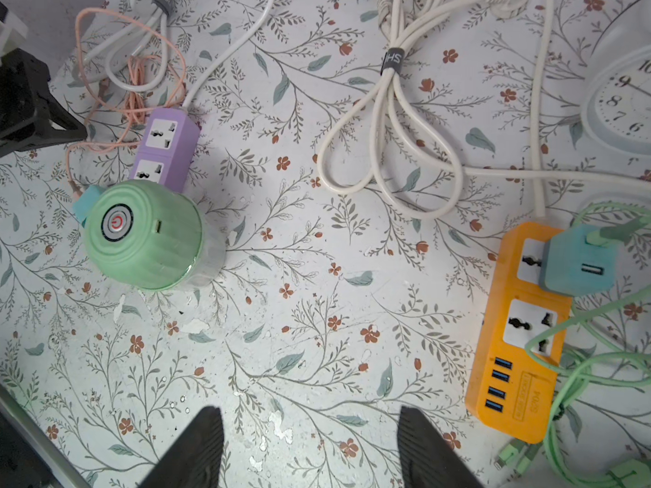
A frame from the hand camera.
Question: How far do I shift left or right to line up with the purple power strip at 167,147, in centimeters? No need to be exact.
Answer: 17 cm left

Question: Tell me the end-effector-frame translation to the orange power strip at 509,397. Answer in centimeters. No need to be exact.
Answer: 15 cm right, 11 cm down, 11 cm forward

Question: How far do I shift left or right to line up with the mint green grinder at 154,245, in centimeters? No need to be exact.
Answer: 12 cm left

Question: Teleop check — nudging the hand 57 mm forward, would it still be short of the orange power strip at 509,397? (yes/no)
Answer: yes

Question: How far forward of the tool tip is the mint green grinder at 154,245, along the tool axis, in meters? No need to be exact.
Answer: 0.16 m

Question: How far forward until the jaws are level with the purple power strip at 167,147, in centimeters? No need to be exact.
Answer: 31 cm

